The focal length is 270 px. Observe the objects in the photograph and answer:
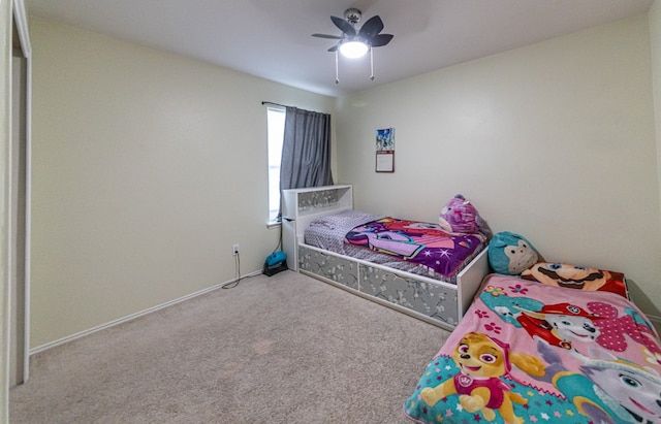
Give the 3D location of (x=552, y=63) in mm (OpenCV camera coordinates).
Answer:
(2044, -1372, 2520)

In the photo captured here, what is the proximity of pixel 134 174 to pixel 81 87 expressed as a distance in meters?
0.76

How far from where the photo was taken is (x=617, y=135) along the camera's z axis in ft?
7.48

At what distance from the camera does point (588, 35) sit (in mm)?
2340

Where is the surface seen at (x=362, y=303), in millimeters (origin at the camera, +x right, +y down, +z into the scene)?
(309, 902, 2680)

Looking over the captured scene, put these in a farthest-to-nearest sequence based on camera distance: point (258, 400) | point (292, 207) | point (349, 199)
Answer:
point (349, 199), point (292, 207), point (258, 400)

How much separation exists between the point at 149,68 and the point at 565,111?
384 centimetres

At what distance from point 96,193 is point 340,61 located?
2.62 m

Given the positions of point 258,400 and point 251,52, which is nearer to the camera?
point 258,400

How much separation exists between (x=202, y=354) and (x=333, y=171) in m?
3.18

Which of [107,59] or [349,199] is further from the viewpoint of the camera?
[349,199]

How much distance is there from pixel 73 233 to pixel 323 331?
2.16 m

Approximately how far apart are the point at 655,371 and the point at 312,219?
3039mm

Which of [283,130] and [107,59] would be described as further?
[283,130]

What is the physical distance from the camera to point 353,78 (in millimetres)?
3510

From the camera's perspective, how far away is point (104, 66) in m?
2.29

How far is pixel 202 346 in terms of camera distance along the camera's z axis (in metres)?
2.08

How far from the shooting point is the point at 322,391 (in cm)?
163

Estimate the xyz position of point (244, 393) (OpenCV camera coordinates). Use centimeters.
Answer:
(-52, 109, 163)

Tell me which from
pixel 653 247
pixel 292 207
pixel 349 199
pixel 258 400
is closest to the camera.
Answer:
pixel 258 400

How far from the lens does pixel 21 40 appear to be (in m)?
1.67

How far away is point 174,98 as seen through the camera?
106 inches

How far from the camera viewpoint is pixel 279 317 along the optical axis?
2463 millimetres
